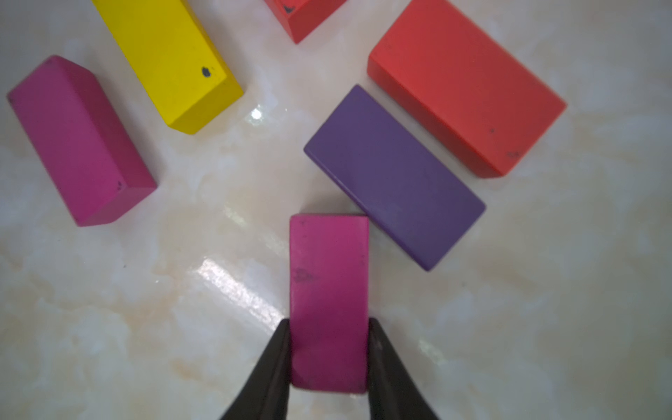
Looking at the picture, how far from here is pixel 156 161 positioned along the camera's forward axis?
0.105 metres

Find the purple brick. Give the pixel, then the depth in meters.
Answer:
[394, 177], 0.082 meters

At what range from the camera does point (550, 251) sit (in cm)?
9.1

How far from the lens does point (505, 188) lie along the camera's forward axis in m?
0.092

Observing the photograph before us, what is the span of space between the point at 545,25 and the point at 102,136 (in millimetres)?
177

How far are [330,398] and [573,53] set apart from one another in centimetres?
16.0

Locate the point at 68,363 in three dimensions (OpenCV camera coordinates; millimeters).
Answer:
(-122, 71, 110)

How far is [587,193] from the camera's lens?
0.089 metres

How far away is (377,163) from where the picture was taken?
0.270ft

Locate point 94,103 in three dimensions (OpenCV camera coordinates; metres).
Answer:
(-0.098, -0.038, 0.098)

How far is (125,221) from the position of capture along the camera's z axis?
10.7cm

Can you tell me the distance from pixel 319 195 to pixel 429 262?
0.048m

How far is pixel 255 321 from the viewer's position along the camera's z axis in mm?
102

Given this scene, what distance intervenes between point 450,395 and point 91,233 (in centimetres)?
17.0

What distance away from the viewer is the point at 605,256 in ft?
0.293

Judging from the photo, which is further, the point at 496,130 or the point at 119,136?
the point at 119,136
